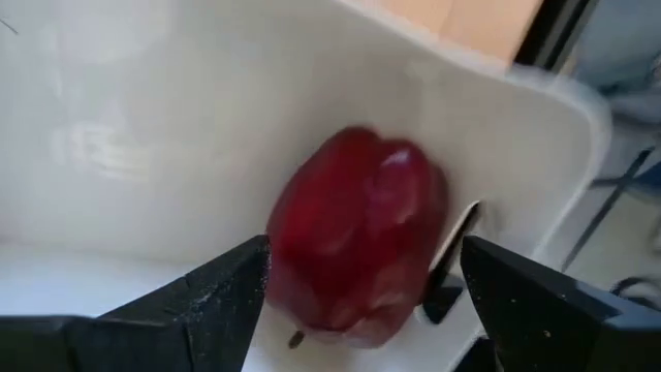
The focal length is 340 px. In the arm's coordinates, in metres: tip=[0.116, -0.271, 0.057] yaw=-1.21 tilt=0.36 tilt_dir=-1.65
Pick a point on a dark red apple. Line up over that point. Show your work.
Dark red apple: at (357, 243)
Going straight down, the gripper lands at: (355, 233)
Offset right in the picture ≈ 0.001 m
Offset up in the picture ≈ -0.004 m
Picture right, in the arm's axes = (cos(yaw), sin(yaw)) = (cos(-1.21), sin(-1.21)) = (0.353, -0.936)
Picture up, in the arm's axes = (-sin(yaw), cos(yaw)) = (0.936, 0.353)
Move = offset right * picture right + offset up * picture up = 0.001 * (0.353, -0.936) + (-0.004) * (0.936, 0.353) = (-0.003, -0.002) m
Target = tip + move = (0.116, -0.271) + (-0.003, -0.002) = (0.113, -0.273) m
Length of the move = sqrt((-0.003)^2 + (-0.002)^2) = 0.004 m
Already lined up (within 0.02 m)? 0.004 < 0.02, so yes
